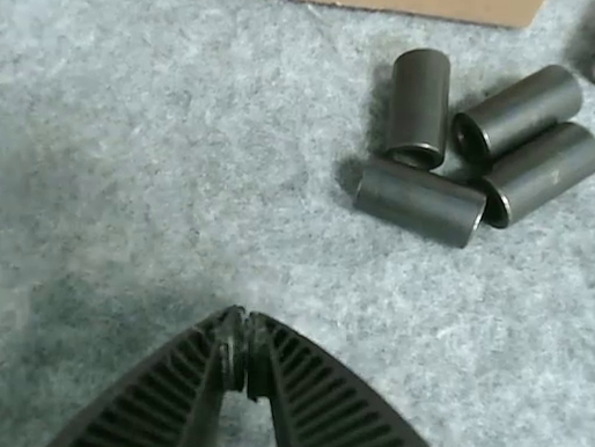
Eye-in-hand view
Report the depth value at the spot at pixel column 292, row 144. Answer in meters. Approx. 0.161 m
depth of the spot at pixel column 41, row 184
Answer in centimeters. Approx. 15.7 cm
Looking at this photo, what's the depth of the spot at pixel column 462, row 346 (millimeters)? Approx. 143 mm
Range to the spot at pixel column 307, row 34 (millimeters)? Approx. 177 mm
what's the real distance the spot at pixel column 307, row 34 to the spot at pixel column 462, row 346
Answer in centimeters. Approx. 11.1 cm
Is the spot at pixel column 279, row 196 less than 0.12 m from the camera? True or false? False
